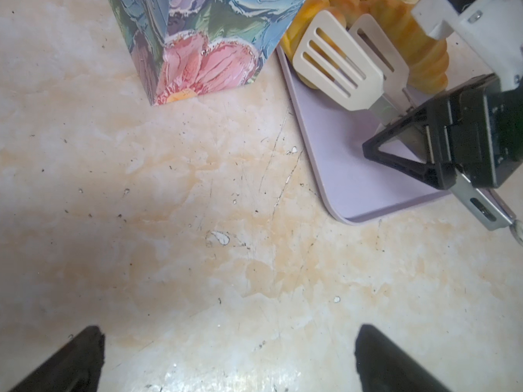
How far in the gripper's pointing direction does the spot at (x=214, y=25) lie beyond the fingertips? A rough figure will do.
133 mm
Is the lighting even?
No, the lower middle of the surface looks brighter, while the corners are darker.
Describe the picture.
A robot gripper is near a slotted spatula over a pale purple tray with yellow items, beside a flower-patterned container on a worn, mottled cream surface, with dark gripper fingertips at the bottom edge.
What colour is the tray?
The tray is pale purple.
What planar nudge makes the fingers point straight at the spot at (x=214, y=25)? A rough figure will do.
7 mm to the left, 103 mm up
